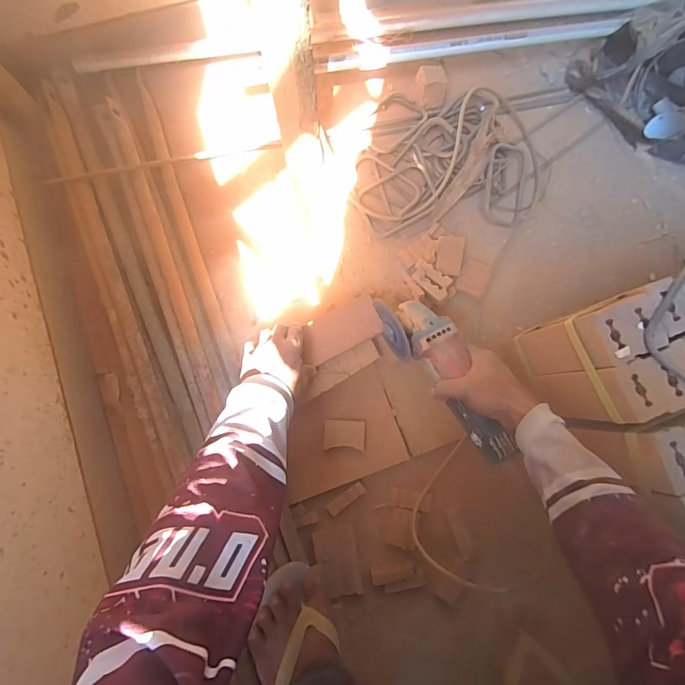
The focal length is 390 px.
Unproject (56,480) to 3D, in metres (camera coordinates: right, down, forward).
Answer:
(-0.333, 0.160, 0.456)

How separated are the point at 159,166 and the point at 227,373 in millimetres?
368

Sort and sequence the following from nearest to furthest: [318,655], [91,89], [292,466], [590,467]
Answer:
1. [590,467]
2. [318,655]
3. [292,466]
4. [91,89]

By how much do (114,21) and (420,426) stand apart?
0.804 meters

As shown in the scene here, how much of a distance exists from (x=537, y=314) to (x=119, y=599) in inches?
26.18

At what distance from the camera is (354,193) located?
659 mm

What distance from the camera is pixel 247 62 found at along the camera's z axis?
714 mm

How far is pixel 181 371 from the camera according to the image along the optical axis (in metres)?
0.590

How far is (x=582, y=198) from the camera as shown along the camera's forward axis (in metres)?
0.694

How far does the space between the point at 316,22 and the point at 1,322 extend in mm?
719

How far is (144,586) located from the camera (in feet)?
0.882

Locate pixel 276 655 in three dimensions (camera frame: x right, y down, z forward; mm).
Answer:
(-82, 392, 492)

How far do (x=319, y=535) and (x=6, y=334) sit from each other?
48.1 cm

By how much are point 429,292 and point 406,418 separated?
202 mm

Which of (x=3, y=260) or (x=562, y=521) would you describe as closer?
(x=562, y=521)

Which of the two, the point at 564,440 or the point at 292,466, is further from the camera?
the point at 292,466

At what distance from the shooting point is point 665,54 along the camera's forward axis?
0.721 metres

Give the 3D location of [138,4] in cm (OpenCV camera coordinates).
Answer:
(-31.5, -52.3, 60.8)

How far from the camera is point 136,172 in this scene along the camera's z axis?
2.087ft

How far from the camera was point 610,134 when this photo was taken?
0.729 metres

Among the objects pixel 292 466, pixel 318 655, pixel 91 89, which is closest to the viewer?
pixel 318 655

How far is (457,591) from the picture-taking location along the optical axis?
577mm

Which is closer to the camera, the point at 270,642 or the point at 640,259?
the point at 270,642
